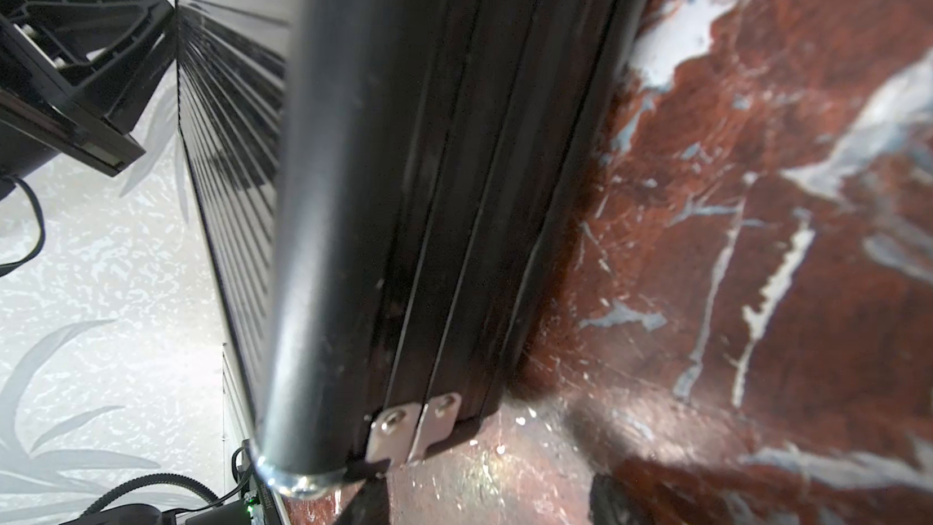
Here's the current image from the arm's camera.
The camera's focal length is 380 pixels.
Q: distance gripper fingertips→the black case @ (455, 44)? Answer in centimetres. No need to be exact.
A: 9 centimetres.
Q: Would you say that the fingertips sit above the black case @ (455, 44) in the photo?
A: No.
